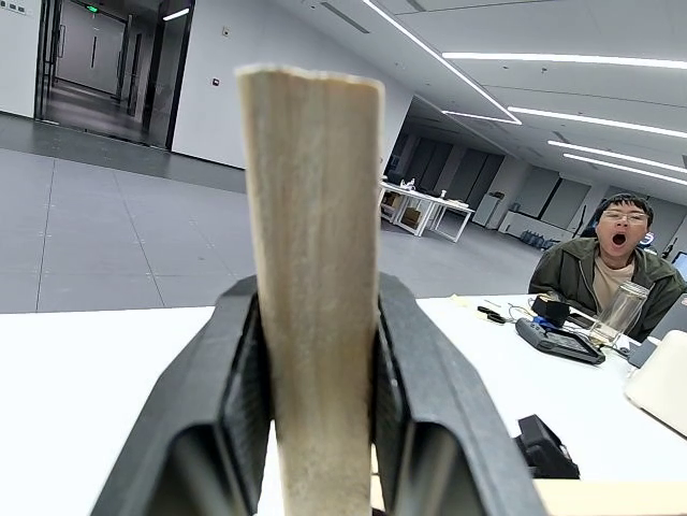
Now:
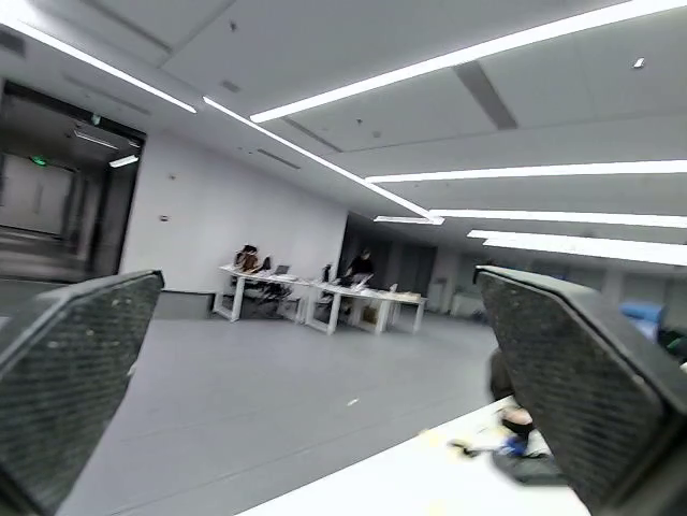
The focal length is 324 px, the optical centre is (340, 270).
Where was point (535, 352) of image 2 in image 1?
on the gripper
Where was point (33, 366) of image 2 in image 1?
on the gripper
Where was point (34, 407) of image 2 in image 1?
on the gripper
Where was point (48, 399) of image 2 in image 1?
on the gripper
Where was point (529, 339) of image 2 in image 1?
on the gripper
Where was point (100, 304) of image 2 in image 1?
on the gripper
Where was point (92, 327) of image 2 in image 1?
on the gripper
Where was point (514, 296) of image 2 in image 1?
on the gripper
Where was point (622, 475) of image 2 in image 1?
on the gripper
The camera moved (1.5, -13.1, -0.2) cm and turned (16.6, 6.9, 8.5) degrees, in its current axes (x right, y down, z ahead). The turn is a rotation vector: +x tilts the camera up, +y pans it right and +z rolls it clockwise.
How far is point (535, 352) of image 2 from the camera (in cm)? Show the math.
In image 1: it moves with the camera, so can't triangulate
Depth by eye ≈ 7.1 cm
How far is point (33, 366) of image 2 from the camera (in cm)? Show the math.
In image 1: it moves with the camera, so can't triangulate
Depth by eye ≈ 5.1 cm
